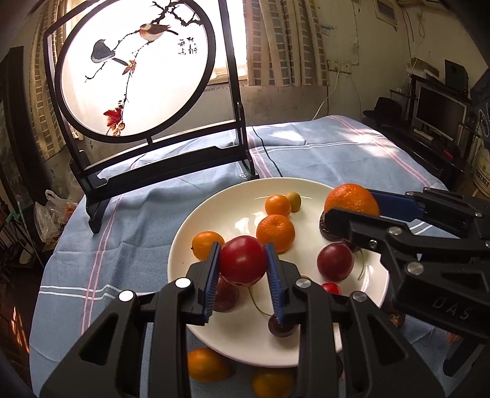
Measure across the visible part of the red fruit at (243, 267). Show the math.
True size ≈ 3.1 cm
Edge pixels: (242, 287), (245, 235)
Apparent size = sqrt((245 - 242)^2 + (287 - 235)^2) = 52 px
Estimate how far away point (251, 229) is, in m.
0.254
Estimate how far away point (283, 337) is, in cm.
13.9
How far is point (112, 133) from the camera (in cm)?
26.1
